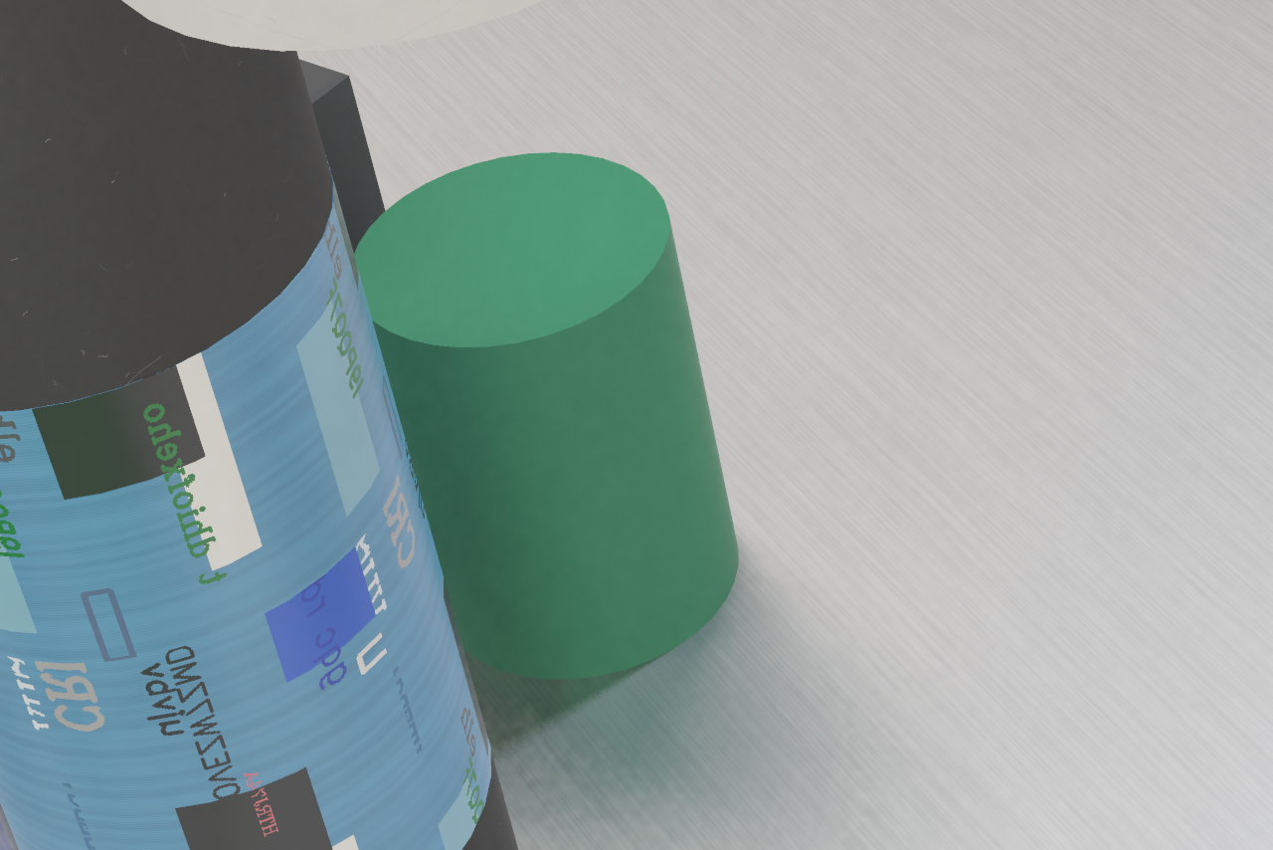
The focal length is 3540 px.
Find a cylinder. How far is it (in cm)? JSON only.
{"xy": [553, 411], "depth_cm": 59.3}
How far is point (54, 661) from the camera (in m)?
0.492
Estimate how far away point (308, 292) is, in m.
0.480
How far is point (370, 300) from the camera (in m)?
0.600
